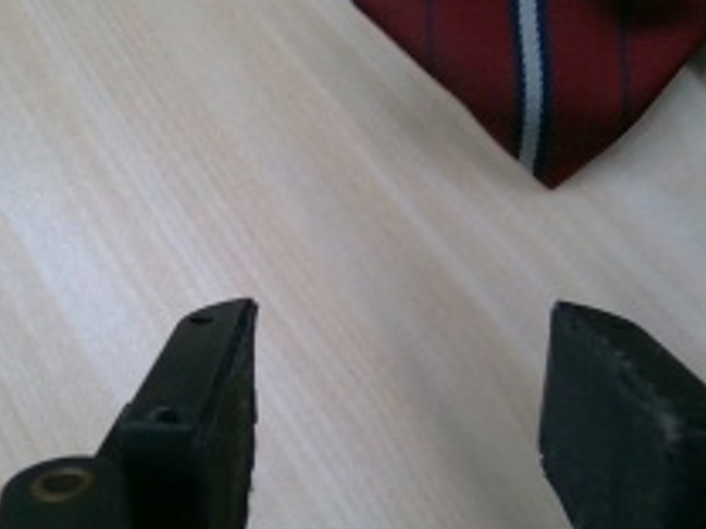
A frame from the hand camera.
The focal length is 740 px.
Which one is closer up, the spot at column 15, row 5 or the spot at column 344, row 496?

The spot at column 344, row 496.

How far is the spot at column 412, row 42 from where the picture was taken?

5.8 in.

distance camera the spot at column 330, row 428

6.4 in.

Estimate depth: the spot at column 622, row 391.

3.1 in.

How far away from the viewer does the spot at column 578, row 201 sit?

6.4 in.

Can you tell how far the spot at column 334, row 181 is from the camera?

6.8 in.

